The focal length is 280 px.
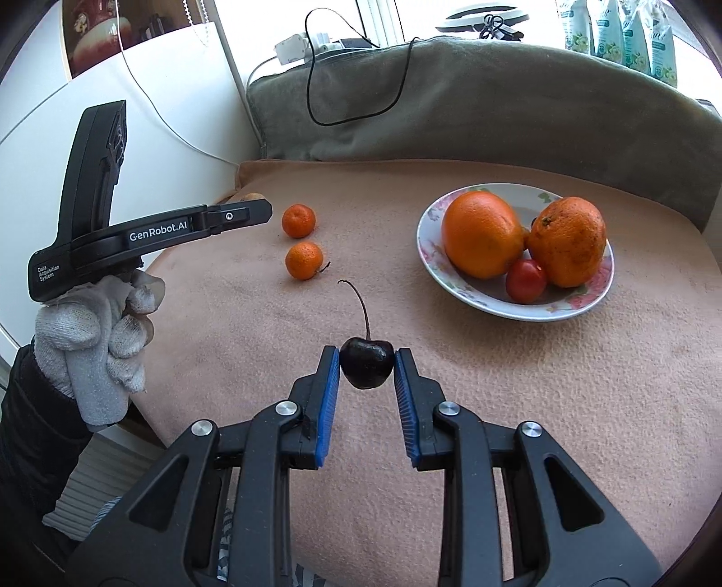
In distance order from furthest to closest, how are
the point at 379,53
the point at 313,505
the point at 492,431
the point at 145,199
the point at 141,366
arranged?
the point at 145,199, the point at 379,53, the point at 141,366, the point at 313,505, the point at 492,431

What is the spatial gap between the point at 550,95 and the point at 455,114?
0.427 feet

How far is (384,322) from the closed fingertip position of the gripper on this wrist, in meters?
0.083

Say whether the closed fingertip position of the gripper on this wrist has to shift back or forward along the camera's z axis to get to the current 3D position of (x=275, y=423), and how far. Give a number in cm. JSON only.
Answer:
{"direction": "back", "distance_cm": 6.0}

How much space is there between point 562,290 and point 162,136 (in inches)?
23.14

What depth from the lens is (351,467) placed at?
139 mm

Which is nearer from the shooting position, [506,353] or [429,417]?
[429,417]

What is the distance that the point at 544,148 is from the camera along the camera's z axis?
270 millimetres

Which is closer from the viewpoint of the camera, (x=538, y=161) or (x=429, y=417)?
(x=429, y=417)

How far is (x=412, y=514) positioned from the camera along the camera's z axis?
0.366 feet

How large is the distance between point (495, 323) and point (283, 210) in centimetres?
33.0

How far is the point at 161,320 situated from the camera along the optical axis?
0.281 m

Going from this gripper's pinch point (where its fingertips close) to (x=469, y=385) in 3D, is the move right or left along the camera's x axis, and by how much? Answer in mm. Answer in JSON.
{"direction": "right", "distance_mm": 66}

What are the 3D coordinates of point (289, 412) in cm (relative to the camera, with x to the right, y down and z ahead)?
(-2.2, 3.8, 7.5)

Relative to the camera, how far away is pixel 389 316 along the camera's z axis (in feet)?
0.703

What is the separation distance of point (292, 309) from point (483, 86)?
0.332m

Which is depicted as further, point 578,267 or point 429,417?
point 578,267

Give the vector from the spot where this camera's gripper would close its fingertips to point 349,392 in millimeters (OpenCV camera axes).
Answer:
(-10, 35, 46)

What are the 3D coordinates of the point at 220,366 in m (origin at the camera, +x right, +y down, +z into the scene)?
(-0.124, 0.071, 0.214)

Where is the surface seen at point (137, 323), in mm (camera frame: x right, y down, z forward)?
(-153, 26, 142)

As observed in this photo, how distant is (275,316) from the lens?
9.52 inches

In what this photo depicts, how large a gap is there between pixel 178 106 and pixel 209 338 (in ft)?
1.388

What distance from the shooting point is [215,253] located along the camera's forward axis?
0.355 meters

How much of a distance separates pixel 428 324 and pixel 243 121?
1.795ft

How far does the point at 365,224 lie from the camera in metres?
0.314

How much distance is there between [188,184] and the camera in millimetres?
414

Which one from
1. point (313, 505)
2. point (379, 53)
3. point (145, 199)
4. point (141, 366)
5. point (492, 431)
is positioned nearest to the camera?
point (492, 431)
